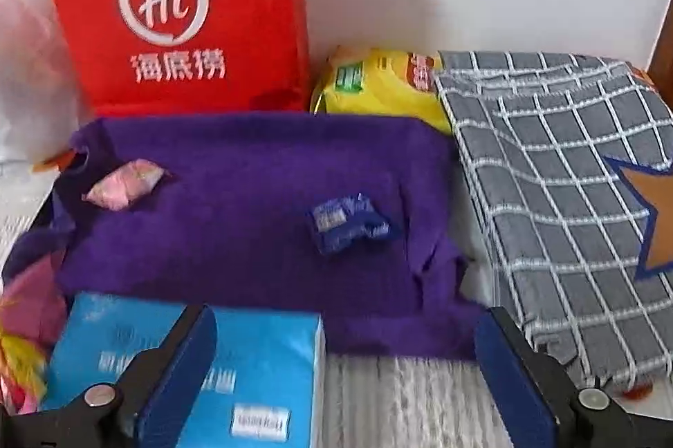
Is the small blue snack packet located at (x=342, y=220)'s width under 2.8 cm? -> no
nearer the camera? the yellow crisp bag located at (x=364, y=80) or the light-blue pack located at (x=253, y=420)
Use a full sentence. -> Out of the yellow crisp bag located at (x=364, y=80) and the light-blue pack located at (x=253, y=420), closest to the camera is the light-blue pack.
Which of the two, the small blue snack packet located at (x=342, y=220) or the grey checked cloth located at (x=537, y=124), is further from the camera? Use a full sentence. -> Comparing the grey checked cloth located at (x=537, y=124) and the small blue snack packet located at (x=342, y=220), the more distant object is the grey checked cloth.
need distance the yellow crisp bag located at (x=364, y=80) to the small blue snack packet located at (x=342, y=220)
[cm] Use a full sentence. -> Measured point to point, the yellow crisp bag located at (x=364, y=80) and the small blue snack packet located at (x=342, y=220) are 15.8 cm apart.
